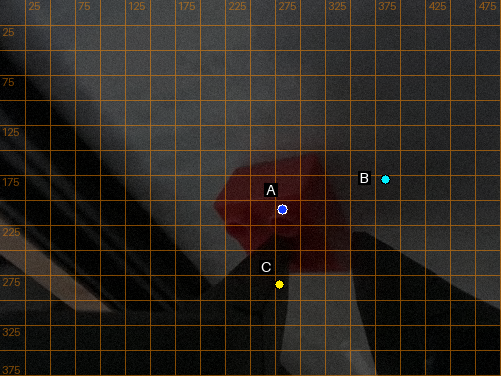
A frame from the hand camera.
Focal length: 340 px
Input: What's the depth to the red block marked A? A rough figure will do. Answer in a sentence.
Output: The z-distance from the camera to the red block marked A is 4 inches.
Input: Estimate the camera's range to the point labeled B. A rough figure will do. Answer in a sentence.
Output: Seen from the camera, the point labeled B lies at a depth of 4 inches.
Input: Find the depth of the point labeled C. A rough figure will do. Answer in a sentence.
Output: Looking through the camera, the point labeled C is about 3 inches away.
